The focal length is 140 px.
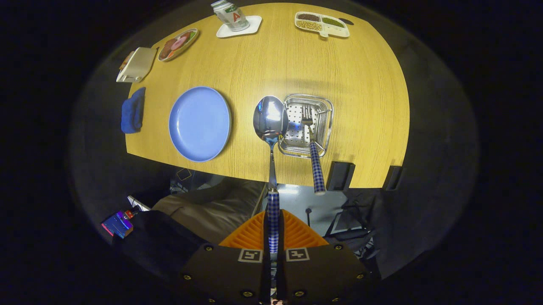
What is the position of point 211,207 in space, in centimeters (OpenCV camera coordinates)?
(-19.2, 17.2, 36.6)

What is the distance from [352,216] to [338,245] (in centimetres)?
135.1

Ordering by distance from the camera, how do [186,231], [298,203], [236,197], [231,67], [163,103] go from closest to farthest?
[186,231], [231,67], [163,103], [236,197], [298,203]

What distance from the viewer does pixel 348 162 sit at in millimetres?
297

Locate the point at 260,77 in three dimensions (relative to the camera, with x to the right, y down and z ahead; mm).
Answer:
(-32, -215, 273)

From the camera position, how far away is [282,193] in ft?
3.944

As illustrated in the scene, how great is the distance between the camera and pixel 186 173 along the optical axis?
2.756 feet

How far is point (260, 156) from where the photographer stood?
327 mm

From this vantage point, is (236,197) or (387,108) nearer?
(387,108)

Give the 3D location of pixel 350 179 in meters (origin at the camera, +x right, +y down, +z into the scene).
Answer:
(0.181, 0.059, 0.294)

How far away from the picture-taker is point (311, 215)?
1.214 meters

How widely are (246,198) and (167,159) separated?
335 mm

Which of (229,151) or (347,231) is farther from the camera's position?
(347,231)

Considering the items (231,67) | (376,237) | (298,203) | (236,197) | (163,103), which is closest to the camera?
(231,67)

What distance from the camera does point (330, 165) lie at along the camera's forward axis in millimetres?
310

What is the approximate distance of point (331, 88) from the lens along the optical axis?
0.255m

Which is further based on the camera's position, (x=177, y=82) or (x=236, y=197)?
(x=236, y=197)

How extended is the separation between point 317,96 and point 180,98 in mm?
344

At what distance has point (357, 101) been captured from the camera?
9.97 inches

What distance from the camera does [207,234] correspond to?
0.256 metres

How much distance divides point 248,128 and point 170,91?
1.080 feet

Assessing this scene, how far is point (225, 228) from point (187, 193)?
0.781ft

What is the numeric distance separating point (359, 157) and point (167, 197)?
589mm
